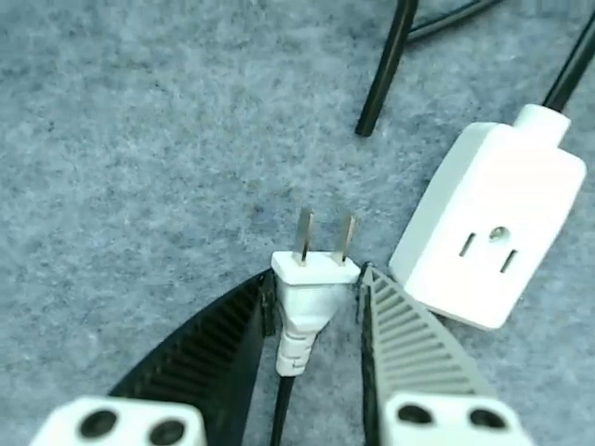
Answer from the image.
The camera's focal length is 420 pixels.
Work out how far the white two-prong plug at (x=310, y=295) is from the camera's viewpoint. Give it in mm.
118 mm.
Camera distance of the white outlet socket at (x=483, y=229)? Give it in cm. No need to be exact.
11 cm.
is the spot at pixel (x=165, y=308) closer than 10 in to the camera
Yes.
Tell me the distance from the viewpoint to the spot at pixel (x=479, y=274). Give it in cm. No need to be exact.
11 cm.
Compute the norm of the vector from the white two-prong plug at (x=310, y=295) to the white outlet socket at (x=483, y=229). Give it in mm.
48 mm.
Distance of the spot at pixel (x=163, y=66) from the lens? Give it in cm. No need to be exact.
11 cm.
